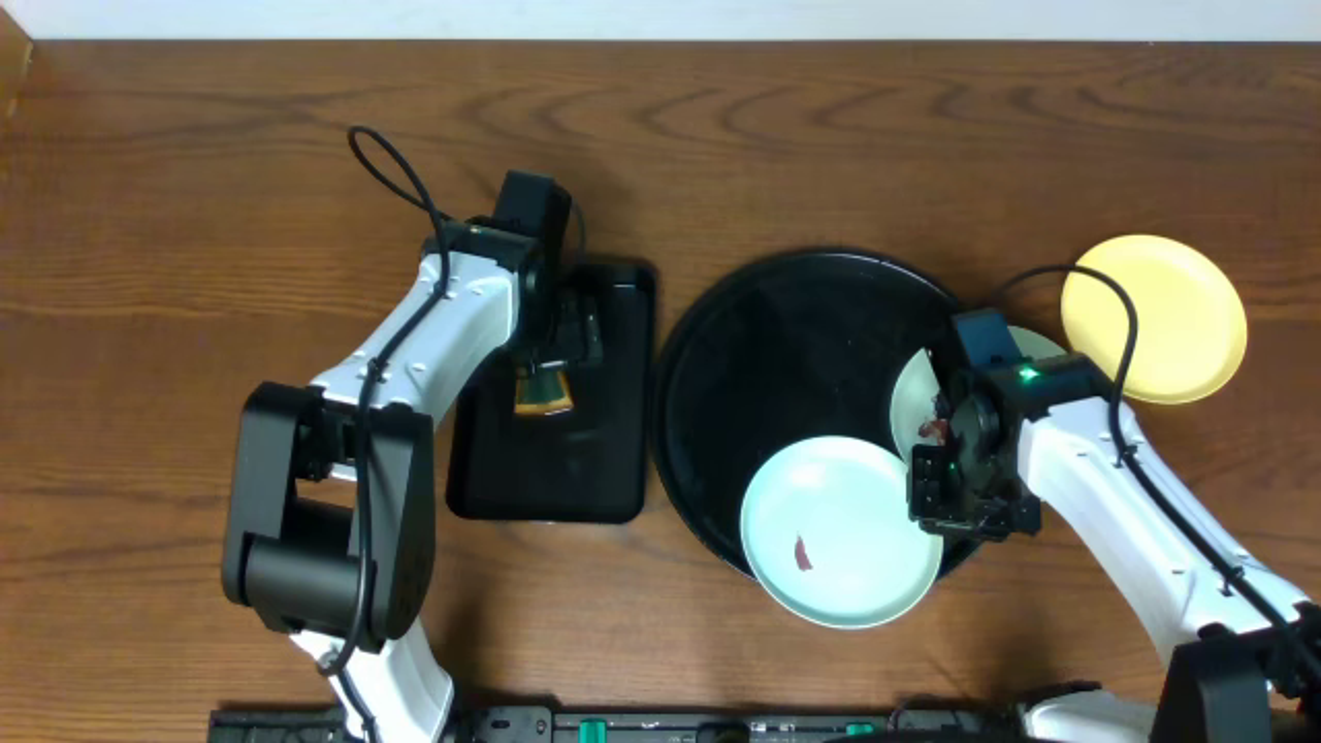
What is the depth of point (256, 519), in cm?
47.9
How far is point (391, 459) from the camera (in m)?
0.467
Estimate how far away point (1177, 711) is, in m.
0.439
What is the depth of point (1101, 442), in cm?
54.6
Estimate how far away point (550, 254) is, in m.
0.747
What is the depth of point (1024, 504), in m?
0.753
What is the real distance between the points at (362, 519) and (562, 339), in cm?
37.7
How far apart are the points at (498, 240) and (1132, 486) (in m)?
0.427
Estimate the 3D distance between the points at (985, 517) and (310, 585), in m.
0.506
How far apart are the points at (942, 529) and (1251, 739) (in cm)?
35.3
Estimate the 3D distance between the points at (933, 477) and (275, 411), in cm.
51.1
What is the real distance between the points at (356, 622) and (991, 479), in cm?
44.4
